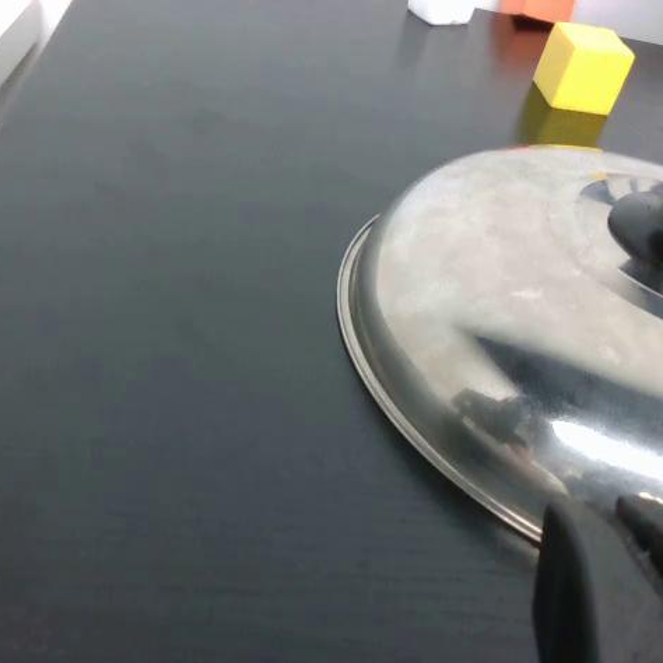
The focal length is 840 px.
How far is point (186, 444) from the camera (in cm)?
23.7
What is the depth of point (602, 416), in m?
0.230
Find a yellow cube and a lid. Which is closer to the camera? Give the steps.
Yellow cube: pixel (582, 70), depth: about 47.6 cm
Lid: pixel (536, 300), depth: about 25.5 cm
Depths: 25.5 < 47.6
Closer to the camera: lid
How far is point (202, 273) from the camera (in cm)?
30.2
